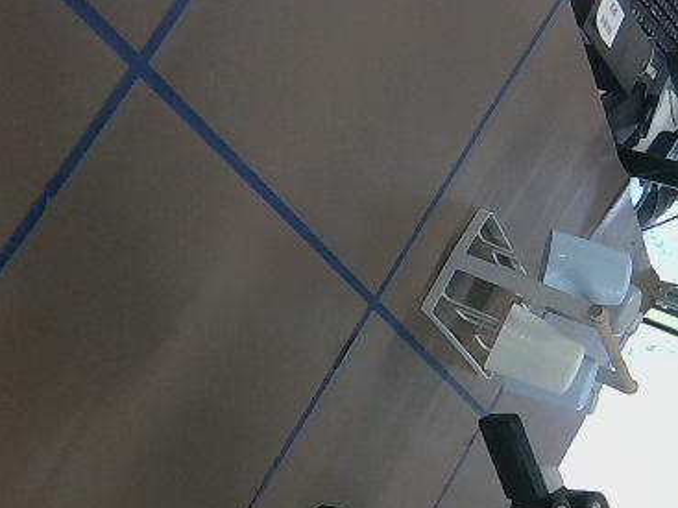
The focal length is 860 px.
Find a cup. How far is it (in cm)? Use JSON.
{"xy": [586, 268], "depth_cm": 87.8}
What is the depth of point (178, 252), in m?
0.63
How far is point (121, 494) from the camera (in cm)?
67.7
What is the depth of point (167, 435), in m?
0.69
